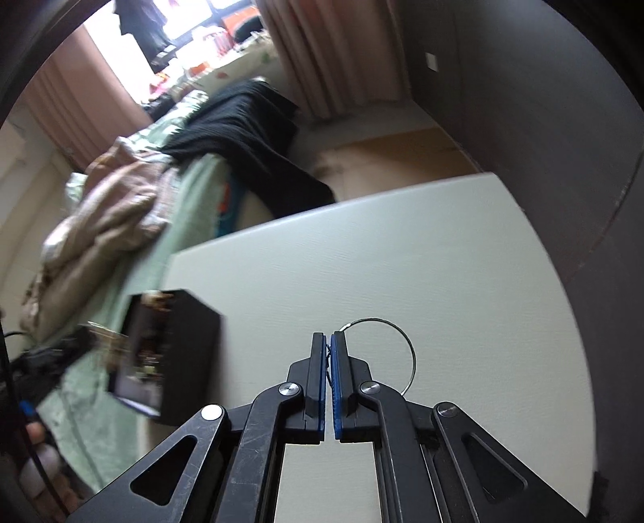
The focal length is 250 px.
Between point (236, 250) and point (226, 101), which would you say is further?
point (226, 101)

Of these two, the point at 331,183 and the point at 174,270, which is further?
the point at 331,183

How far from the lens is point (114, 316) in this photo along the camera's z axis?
317 millimetres

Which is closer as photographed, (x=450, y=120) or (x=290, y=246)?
(x=290, y=246)

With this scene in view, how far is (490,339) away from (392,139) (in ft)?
3.862

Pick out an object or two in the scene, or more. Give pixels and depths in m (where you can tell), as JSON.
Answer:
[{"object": "white table", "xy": [402, 257], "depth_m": 0.210}, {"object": "thin wire hoop", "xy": [397, 345]}]

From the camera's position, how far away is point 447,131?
958 mm

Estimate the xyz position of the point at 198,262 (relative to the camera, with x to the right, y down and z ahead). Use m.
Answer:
(-0.167, -0.019, 0.298)

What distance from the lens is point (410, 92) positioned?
3.900ft

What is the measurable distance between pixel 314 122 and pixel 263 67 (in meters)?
0.509

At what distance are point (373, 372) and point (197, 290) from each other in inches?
8.76

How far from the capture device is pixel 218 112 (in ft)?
2.404

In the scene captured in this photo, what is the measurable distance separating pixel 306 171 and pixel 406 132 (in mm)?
555

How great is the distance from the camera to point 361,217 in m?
0.248

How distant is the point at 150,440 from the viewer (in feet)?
0.601

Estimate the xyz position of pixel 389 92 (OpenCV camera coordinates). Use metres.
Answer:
(0.387, -1.121, 1.163)

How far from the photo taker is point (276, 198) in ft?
2.488

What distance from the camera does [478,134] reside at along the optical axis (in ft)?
2.224
